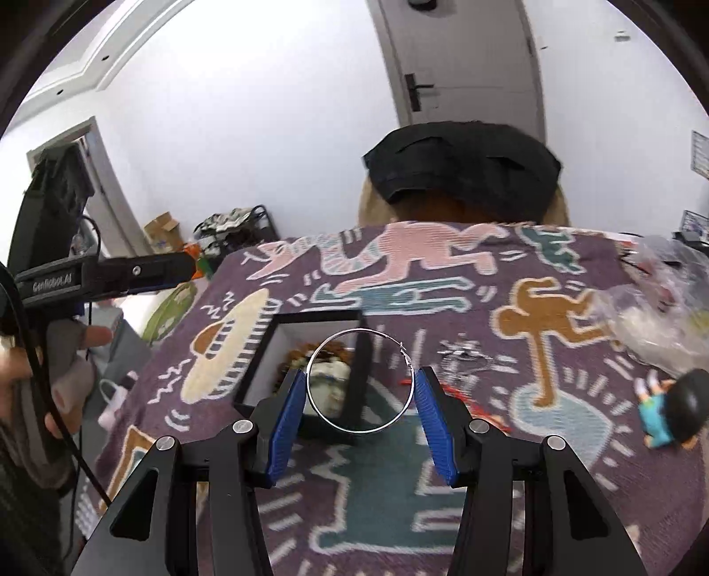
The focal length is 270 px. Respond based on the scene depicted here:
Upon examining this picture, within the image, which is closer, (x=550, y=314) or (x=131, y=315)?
(x=550, y=314)

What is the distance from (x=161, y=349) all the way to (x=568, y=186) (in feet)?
5.593

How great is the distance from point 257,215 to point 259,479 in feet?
6.408

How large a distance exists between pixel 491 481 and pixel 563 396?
21.9 centimetres

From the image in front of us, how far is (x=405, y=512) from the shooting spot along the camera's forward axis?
0.166m

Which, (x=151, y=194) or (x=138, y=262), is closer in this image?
(x=138, y=262)

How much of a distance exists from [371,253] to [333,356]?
0.222 metres

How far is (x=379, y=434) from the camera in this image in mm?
224

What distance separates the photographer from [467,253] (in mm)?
394

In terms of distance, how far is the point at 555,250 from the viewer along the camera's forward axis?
0.342 metres

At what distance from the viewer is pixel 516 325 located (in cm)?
27.2

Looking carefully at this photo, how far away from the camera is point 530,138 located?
0.476m

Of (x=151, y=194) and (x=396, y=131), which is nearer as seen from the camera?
(x=396, y=131)

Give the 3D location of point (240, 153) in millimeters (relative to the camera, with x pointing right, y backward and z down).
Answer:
(-815, -1547, -1041)

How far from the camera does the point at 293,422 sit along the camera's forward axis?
90 mm

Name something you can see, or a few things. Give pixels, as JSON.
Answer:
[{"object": "thin silver hoop", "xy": [361, 380]}]

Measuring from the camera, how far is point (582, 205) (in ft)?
3.001

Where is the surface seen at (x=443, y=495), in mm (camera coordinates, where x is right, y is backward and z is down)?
(67, -169, 149)
